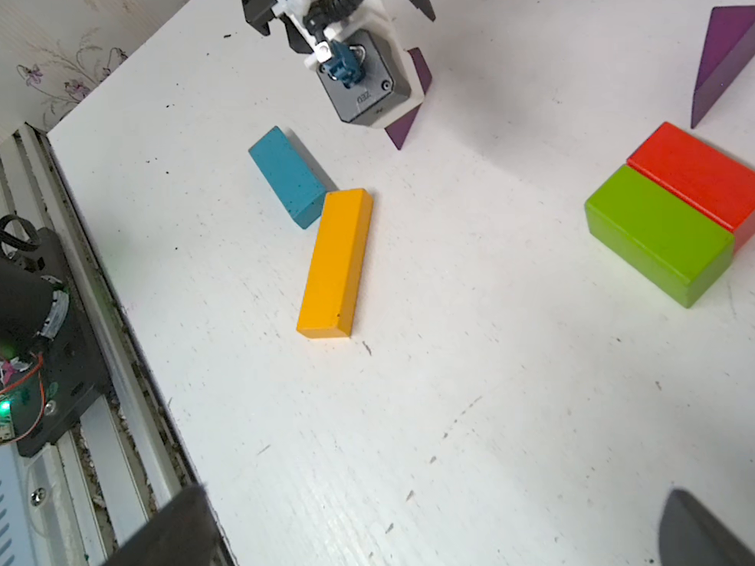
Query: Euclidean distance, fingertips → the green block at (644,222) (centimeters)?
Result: 18.9 centimeters
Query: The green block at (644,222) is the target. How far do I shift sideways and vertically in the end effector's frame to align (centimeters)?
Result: 10.3 centimeters right, 2.0 centimeters down
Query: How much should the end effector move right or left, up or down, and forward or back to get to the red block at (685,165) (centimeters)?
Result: 12.6 centimeters right, 0.1 centimeters up, 17.3 centimeters forward
